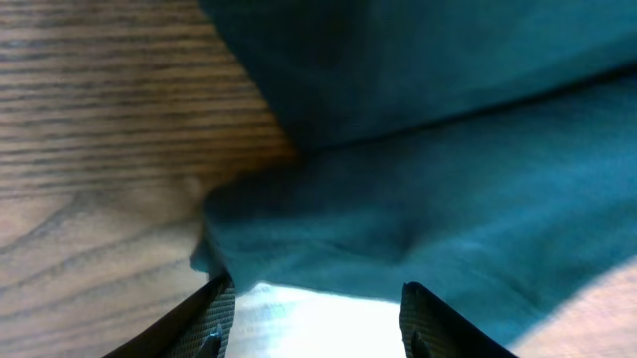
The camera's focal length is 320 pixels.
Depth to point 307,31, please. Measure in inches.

2.8 in

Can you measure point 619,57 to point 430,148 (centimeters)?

5.0 cm

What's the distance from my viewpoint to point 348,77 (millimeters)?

77 mm

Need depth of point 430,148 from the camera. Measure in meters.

0.089 m

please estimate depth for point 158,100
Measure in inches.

3.0 in

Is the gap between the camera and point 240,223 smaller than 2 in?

No

